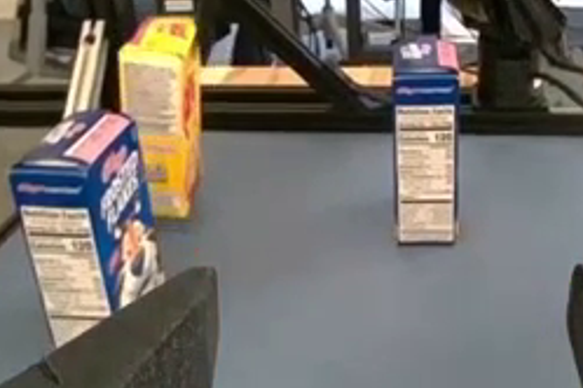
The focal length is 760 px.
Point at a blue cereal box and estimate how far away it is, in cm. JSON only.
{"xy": [80, 195], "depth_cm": 36.9}
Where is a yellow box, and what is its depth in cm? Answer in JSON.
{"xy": [160, 54], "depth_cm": 47.9}
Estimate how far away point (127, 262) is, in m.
0.415
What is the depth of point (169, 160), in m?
0.507
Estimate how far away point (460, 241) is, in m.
0.521
